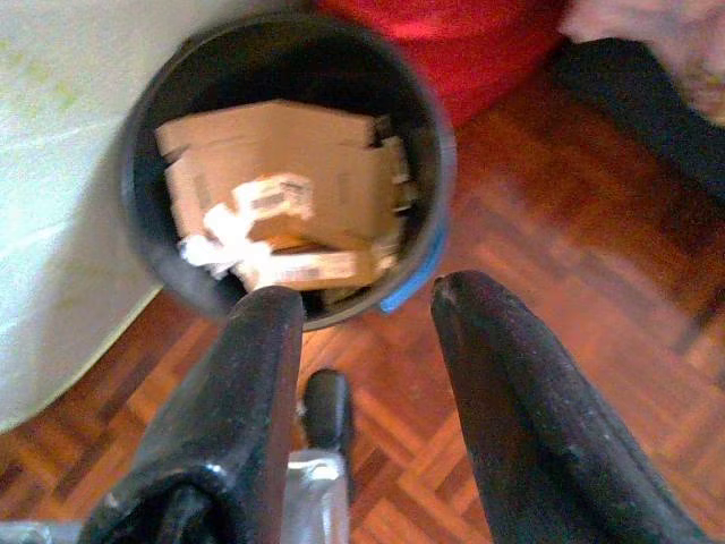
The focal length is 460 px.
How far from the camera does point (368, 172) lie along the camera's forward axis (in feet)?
1.42

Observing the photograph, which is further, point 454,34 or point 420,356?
point 420,356

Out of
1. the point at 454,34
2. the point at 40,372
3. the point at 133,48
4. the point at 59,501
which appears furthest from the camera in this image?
the point at 59,501

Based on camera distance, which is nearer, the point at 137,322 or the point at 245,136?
the point at 245,136

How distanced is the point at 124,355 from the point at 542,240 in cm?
61.4

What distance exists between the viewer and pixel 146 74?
381mm

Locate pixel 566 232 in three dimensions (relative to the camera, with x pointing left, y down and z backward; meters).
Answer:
(-0.288, -0.042, -0.631)

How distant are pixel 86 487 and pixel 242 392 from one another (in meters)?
0.76

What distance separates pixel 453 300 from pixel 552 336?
0.074 feet

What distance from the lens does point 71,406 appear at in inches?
25.45

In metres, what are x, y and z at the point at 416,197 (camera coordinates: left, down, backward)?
(-0.054, -0.064, -0.440)

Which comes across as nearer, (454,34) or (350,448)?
(454,34)

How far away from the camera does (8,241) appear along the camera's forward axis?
384 mm

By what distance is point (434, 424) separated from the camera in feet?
2.05

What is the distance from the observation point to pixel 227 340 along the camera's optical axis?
72mm

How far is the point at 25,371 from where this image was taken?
0.53 meters

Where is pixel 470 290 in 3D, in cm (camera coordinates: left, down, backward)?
(-2.1, 0.5, -8.7)

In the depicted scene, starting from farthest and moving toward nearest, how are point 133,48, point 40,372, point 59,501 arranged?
point 59,501 > point 40,372 > point 133,48

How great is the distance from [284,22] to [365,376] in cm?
44.7

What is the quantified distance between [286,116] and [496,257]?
35.0 centimetres

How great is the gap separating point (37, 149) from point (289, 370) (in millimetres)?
372

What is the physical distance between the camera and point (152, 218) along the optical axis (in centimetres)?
41.1

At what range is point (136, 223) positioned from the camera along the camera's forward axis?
0.39 metres
